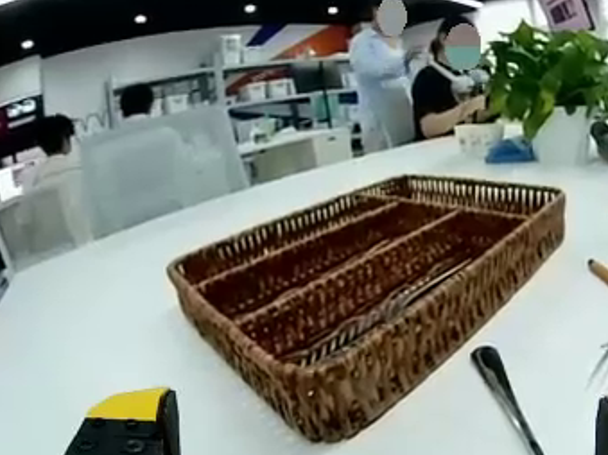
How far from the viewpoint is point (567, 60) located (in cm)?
52.4

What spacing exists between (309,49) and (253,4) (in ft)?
3.973

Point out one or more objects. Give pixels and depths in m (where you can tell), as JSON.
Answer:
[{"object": "white table", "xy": [156, 343], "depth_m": 0.320}, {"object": "brown wicker tray", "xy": [336, 351]}, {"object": "potted plant", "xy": [560, 83], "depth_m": 0.557}]

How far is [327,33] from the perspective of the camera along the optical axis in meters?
5.529

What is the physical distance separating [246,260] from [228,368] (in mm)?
158

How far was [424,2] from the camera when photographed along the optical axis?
16.291ft

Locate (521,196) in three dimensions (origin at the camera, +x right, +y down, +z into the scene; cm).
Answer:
(24.3, -3.5, 37.7)

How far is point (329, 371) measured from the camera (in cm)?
16.7

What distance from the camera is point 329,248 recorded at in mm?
371

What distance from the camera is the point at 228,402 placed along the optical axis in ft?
0.750

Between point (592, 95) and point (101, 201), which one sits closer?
point (592, 95)

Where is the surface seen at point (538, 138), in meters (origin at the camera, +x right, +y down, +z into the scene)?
(0.490, -0.191, 0.675)

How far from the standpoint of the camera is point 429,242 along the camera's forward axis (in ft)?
1.066

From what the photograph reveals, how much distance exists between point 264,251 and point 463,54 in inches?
57.01

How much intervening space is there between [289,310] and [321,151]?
114.91 inches

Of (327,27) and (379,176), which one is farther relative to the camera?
(327,27)

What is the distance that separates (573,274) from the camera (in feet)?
0.873

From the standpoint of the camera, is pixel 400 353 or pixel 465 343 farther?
pixel 465 343
